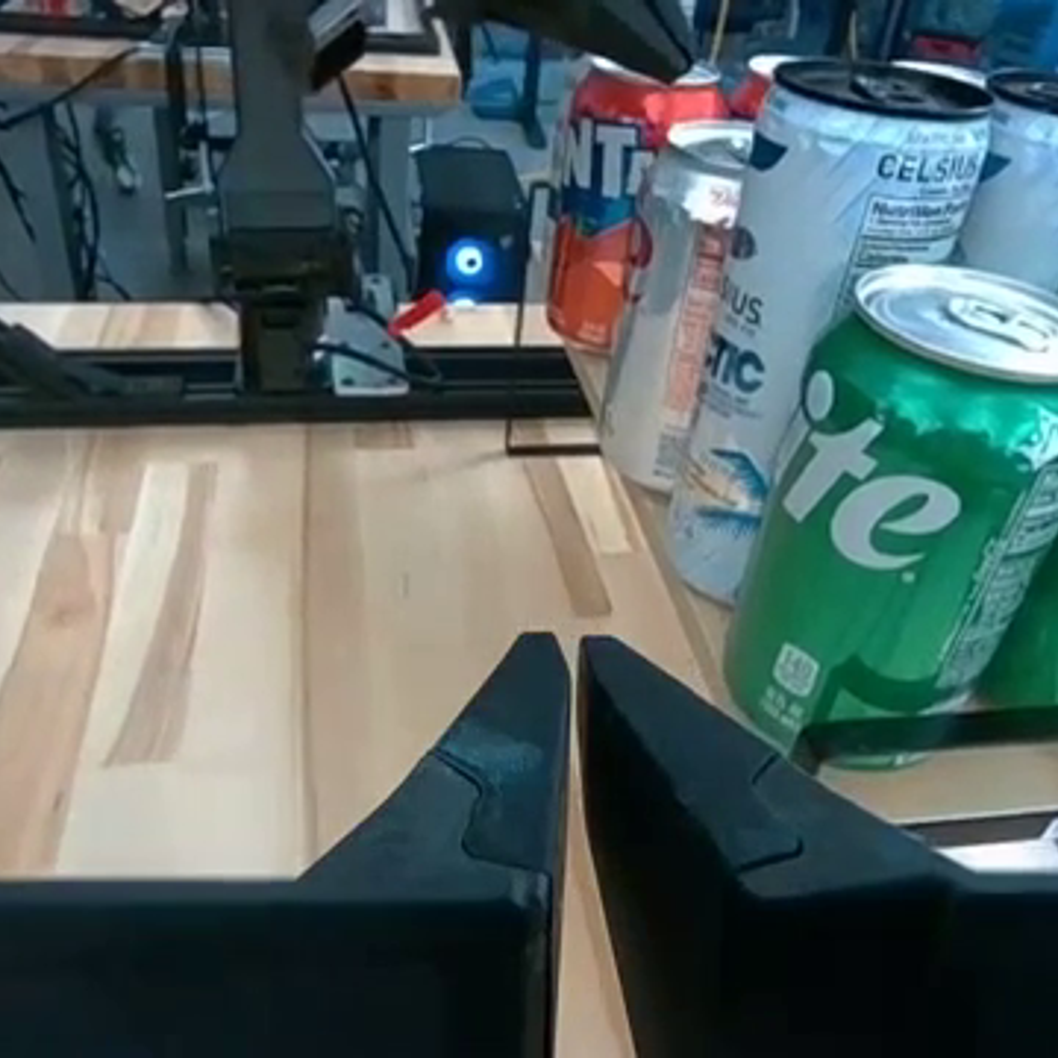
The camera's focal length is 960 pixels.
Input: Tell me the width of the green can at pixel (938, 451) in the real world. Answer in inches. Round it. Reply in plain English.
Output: 2 in or so.
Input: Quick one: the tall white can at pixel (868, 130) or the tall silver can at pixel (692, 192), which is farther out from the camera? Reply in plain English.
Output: The tall silver can is more distant.
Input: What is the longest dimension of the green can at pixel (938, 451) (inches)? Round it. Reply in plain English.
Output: 4 in, roughly.
